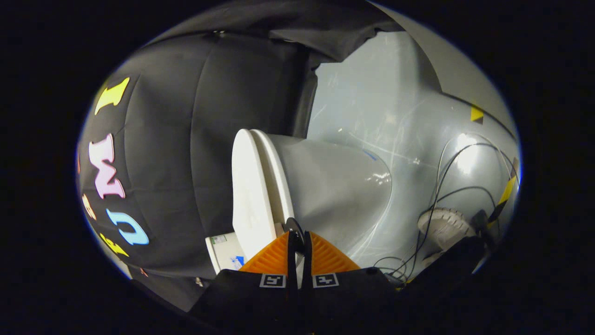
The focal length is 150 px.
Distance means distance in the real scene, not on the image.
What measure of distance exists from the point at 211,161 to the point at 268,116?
1.181ft

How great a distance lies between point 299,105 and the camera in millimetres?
691

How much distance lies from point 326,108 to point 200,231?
97.1 cm

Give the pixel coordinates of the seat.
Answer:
(278, 181)

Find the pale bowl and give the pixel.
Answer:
[334,186]

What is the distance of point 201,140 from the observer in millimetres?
530

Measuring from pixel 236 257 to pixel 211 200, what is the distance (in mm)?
384

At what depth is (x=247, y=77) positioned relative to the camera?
506 mm

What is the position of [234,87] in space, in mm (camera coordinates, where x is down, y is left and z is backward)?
(-419, 282, -503)

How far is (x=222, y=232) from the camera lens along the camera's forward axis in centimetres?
78.8

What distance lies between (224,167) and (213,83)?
0.45 meters

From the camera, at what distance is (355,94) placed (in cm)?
39.1

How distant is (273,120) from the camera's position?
0.69m

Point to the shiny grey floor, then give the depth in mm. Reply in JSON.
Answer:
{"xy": [395, 117], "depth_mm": 288}

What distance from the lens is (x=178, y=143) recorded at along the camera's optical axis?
467 millimetres

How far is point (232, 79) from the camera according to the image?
477mm

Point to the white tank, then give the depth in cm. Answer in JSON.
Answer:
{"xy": [223, 251], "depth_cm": 43.7}

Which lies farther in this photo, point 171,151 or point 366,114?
point 171,151

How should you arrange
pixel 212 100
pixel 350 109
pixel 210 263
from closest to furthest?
pixel 350 109, pixel 212 100, pixel 210 263

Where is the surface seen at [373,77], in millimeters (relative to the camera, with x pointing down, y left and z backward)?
(-313, -206, -313)

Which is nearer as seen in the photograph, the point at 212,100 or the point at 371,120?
the point at 371,120
